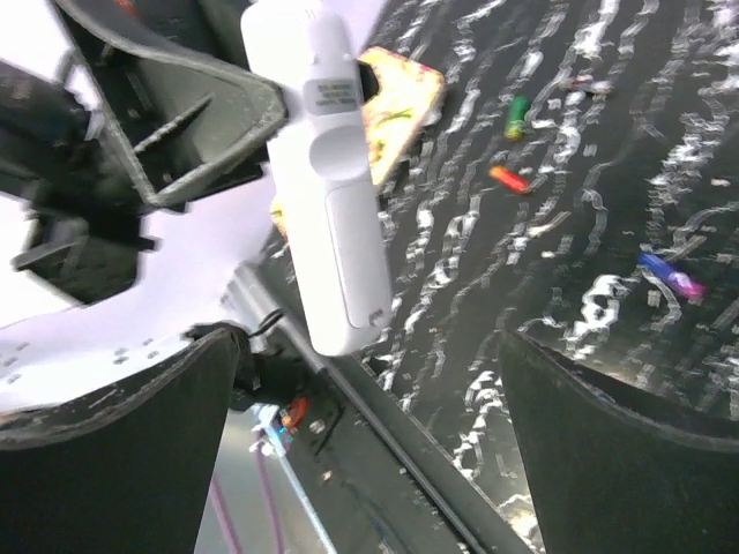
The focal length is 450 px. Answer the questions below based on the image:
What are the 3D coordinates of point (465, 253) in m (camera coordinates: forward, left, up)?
(0.449, -0.091, 0.028)

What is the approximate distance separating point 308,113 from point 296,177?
0.077 ft

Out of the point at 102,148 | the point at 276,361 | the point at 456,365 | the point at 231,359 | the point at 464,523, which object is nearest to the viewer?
the point at 231,359

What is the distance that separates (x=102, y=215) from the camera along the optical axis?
29.0 cm

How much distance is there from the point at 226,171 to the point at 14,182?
16.6 cm

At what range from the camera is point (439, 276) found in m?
0.465

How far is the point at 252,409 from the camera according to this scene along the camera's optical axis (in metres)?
0.646

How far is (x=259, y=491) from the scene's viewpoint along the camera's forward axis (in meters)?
0.581

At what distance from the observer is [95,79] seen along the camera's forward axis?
0.594ft

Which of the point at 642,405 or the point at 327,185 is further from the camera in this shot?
the point at 327,185

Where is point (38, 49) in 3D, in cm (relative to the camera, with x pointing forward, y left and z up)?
(54.5, 40.8, 28.4)

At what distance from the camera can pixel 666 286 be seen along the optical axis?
12.26 inches

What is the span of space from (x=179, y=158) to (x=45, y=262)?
0.564ft

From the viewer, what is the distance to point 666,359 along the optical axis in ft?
0.981

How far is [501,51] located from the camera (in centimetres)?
49.0

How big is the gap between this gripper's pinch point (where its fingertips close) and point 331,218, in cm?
5.4

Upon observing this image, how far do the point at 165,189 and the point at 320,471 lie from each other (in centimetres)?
40.8

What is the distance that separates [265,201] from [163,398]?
0.705 metres

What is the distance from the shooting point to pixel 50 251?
287mm

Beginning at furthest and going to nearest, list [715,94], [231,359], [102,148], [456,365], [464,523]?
[456,365]
[464,523]
[715,94]
[102,148]
[231,359]

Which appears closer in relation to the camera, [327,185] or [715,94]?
[327,185]

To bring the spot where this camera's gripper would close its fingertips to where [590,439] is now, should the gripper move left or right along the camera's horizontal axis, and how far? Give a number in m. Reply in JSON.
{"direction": "right", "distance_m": 0.044}

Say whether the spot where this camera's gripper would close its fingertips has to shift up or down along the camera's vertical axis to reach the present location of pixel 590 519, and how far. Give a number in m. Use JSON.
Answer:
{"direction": "down", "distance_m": 0.027}

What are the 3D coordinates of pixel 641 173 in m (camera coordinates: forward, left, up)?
(0.345, -0.206, 0.083)

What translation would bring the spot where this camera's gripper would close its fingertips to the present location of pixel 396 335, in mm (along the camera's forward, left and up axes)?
(338, -26, -38)

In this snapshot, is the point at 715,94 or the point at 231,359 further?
the point at 715,94

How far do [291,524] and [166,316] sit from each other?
1.420 ft
